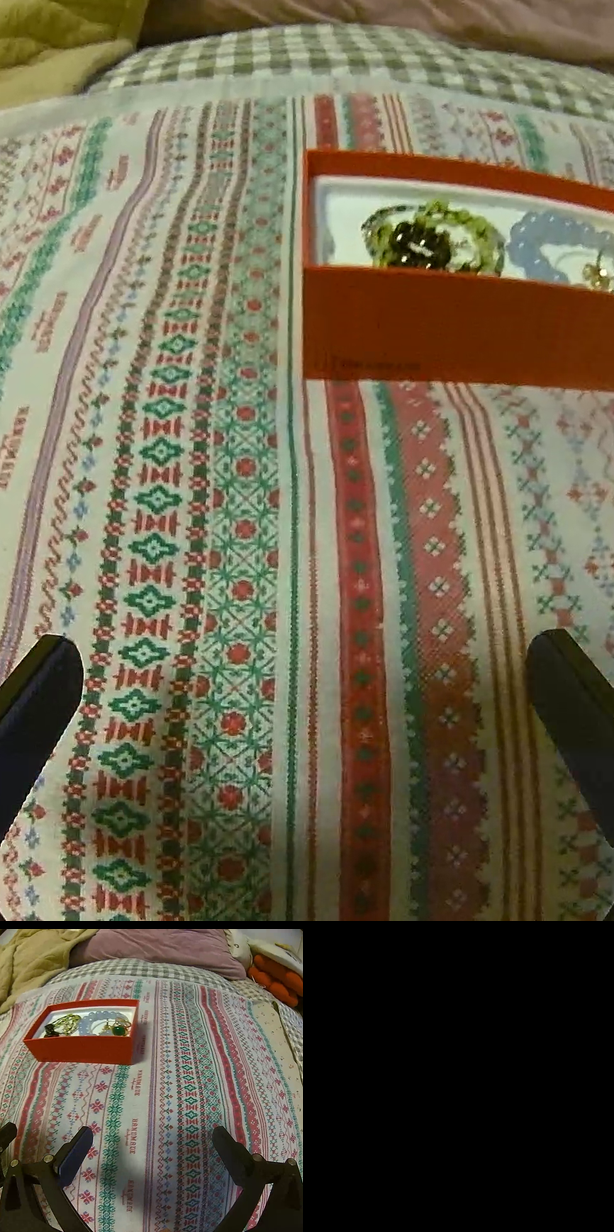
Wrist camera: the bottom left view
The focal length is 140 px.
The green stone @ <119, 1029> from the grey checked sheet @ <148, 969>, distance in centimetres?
32.1
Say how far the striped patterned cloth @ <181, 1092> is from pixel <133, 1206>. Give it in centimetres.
15.6
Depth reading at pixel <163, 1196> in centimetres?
11.9
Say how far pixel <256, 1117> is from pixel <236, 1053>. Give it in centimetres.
12.5
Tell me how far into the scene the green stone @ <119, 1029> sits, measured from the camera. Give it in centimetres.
17.9
